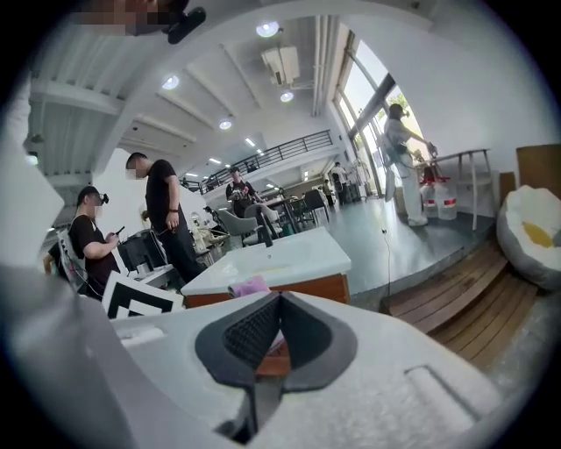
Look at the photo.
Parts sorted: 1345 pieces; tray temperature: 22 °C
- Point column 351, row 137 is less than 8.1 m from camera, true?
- yes
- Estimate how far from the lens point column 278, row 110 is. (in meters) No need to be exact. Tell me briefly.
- Estimated at 5.1 m.
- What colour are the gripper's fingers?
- Black or dark grey
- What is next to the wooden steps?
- A white cushion-like seat with a yellow patch
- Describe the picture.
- A fisheye view past a dark gripper shows a bright, open indoor space with a white-topped table, several people, tall windows and wooden steps.
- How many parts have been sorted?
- 1345 pieces have been sorted.
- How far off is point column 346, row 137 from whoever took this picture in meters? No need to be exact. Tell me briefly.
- 4.4 m from the camera.
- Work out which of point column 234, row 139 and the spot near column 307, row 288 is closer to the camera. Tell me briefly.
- Going with the spot near column 307, row 288.
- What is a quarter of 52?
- It's 13
